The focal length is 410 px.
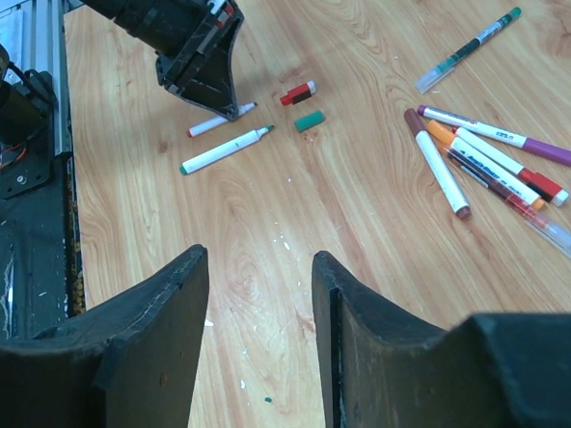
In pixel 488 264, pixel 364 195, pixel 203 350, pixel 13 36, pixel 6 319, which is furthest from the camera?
pixel 13 36

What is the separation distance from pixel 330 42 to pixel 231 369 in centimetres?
37.3

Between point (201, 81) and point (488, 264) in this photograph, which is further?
point (201, 81)

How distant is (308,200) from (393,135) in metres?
0.108

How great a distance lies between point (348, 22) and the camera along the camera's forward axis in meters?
0.492

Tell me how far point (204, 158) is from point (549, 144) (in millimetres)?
327

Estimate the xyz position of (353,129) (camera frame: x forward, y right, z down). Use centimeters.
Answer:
(42.6, 7.0, -8.7)

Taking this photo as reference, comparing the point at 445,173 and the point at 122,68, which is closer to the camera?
the point at 445,173

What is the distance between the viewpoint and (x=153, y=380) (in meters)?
0.083

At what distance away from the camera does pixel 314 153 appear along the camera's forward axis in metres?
0.424

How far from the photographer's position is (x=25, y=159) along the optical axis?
50.9 cm

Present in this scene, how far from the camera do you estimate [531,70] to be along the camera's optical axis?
40.8cm

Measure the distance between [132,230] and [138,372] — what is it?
38.6cm

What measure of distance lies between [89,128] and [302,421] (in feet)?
1.392

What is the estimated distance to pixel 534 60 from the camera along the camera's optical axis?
41.2 centimetres

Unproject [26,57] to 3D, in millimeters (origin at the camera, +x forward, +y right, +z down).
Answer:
(615, -397, -240)

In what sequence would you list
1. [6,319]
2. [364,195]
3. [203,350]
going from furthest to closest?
[6,319], [364,195], [203,350]

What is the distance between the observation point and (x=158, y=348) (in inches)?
3.43

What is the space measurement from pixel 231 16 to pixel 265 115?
11.8cm

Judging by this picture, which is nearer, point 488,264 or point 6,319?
point 488,264

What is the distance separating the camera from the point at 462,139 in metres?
0.383

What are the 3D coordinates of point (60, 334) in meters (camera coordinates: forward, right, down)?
(0.073, -0.040, 0.022)

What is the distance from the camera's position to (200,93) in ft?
1.362
